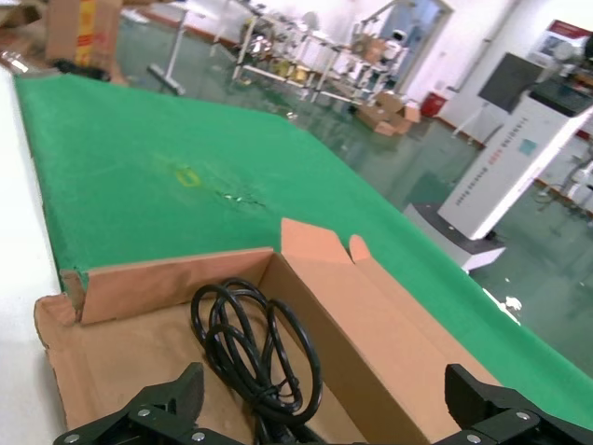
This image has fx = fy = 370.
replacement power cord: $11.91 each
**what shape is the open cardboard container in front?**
rectangular and shallow

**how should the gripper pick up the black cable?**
grab it around the bundled part so the loops stay together and don't snag.

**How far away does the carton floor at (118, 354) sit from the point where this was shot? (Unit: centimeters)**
Approximately 26.8 centimetres

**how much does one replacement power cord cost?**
one replacement power cord costs $11.91.

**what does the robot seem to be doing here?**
packing or unpacking a cable

